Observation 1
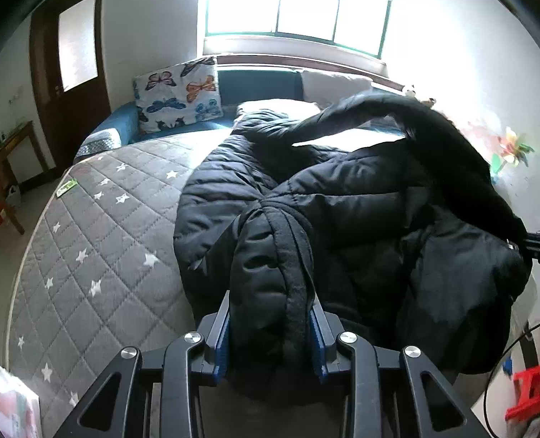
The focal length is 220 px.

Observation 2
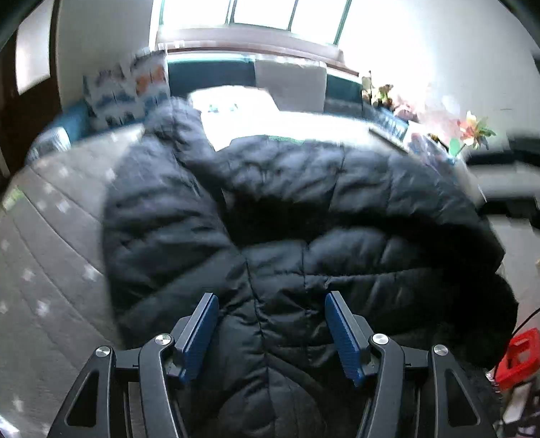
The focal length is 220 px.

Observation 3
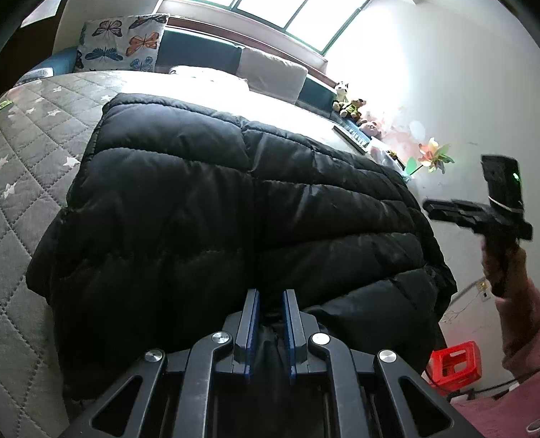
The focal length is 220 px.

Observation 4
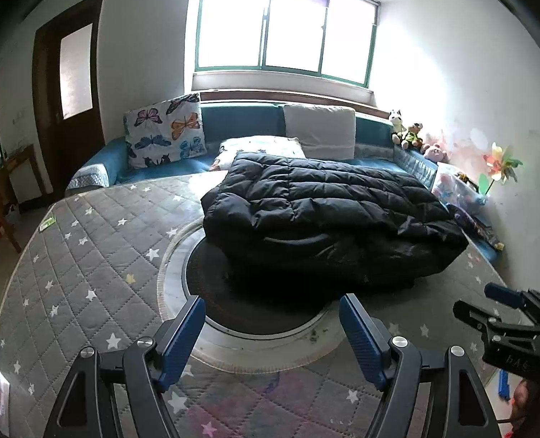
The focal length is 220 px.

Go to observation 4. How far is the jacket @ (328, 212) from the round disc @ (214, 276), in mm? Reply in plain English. About 183 mm, straight-line.
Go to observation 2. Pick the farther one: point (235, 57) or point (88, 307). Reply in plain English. Farther: point (235, 57)
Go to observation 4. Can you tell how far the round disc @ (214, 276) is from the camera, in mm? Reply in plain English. Its depth is about 303 mm.
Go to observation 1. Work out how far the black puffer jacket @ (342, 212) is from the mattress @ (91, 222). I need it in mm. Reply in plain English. Straight line: 385 mm.
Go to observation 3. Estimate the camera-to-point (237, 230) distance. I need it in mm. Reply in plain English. Roughly 118 mm.
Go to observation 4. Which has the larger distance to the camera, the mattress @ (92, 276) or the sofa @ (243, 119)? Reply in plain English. The sofa is further.
